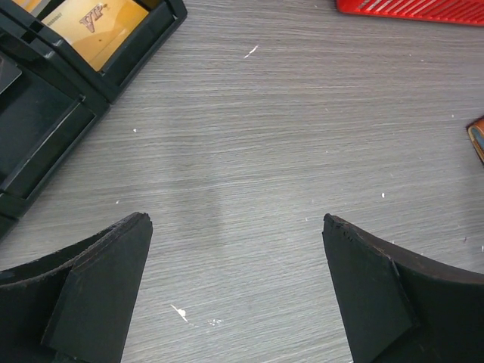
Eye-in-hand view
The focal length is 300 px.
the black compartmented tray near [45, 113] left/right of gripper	Left
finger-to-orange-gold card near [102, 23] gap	10.3 inches
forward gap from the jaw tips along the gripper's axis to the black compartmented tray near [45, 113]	5.6 inches
